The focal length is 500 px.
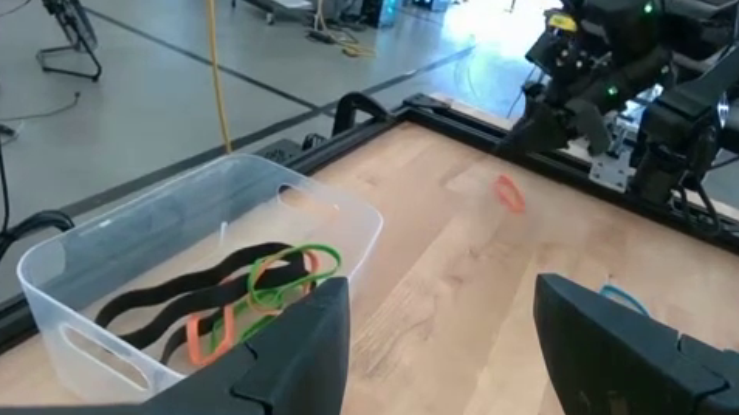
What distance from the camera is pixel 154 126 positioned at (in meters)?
2.25

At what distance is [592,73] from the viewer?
0.52 m

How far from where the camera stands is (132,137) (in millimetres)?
2132

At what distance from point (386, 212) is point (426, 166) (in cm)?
14.0

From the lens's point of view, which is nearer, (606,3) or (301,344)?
(301,344)

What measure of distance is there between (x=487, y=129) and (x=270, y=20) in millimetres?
3603

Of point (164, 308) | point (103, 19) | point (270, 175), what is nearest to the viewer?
point (164, 308)

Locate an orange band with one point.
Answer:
[508,194]

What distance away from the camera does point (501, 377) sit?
1.210 feet

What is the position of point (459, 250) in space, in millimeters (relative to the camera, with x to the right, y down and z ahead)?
(90, 42, 498)

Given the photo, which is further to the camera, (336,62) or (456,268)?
(336,62)

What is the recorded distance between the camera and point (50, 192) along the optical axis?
172.3 centimetres

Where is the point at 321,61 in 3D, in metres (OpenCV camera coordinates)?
(-0.320, -0.991, 3.402)

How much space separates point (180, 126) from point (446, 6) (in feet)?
11.97

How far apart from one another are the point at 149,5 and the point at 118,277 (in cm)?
389.9

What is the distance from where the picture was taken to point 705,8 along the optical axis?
19.44 inches

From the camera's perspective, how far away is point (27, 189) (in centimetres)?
171.3

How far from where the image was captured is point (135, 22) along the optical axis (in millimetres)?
3319
